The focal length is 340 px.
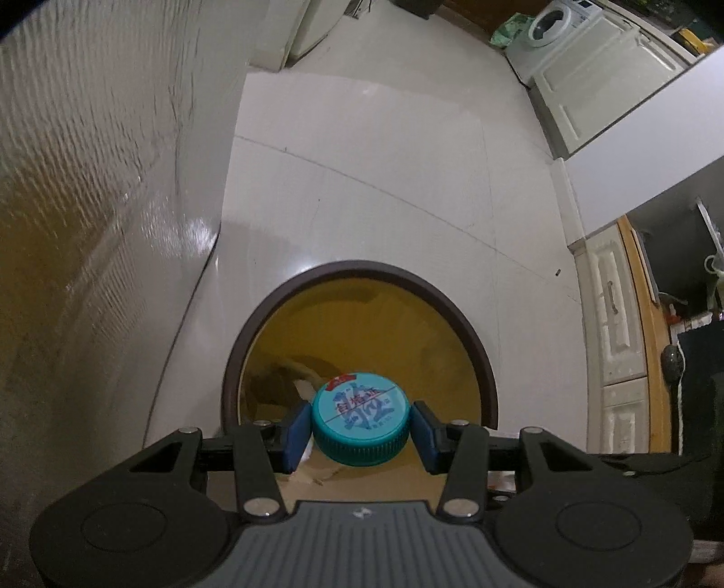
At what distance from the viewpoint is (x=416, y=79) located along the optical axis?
0.94m

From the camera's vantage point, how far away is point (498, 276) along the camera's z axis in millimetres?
766

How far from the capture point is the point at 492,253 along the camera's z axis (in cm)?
77.9

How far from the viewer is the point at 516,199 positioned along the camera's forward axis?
921mm

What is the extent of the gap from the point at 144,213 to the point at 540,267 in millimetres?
952

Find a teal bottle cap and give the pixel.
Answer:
(360,418)

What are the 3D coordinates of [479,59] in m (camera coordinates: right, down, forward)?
(0.657, -1.503, 1.343)

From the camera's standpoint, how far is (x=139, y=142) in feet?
0.38

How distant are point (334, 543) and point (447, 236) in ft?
2.45

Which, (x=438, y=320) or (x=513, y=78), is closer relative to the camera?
(x=438, y=320)

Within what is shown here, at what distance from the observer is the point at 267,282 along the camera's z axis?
52.9 cm

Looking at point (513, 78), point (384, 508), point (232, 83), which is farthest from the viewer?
point (513, 78)

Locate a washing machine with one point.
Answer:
(561, 22)

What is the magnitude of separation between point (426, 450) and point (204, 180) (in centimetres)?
29.7

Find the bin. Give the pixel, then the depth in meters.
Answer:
(479, 362), 0.318 meters

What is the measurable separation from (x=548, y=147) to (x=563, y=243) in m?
0.64

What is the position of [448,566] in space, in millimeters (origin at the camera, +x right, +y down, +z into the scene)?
(14, 39, 44)

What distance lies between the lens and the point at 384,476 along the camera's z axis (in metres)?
0.39

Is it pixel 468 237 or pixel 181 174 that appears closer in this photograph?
pixel 181 174

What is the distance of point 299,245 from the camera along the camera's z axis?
57.2cm

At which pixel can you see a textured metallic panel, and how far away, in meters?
(91,225), 0.106 meters
